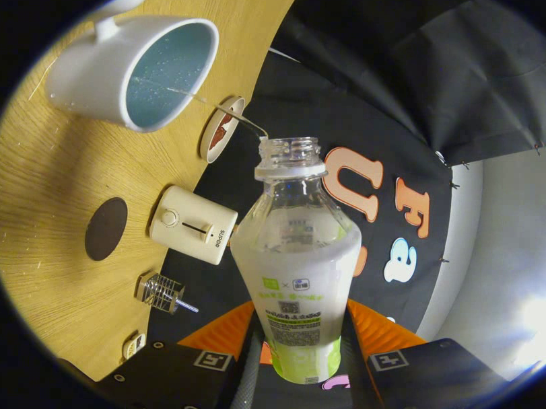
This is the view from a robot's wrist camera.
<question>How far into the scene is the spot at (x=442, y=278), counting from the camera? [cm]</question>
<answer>162.6 cm or so.</answer>
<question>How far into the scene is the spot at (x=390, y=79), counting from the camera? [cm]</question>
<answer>76.4 cm or so.</answer>
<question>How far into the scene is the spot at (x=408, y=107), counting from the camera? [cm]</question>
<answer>90.5 cm or so.</answer>
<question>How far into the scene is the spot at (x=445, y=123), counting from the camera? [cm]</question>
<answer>91.9 cm or so.</answer>
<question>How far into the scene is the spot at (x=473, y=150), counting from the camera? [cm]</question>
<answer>103.9 cm or so.</answer>
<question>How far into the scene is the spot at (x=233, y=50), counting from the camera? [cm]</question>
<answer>32.4 cm or so.</answer>
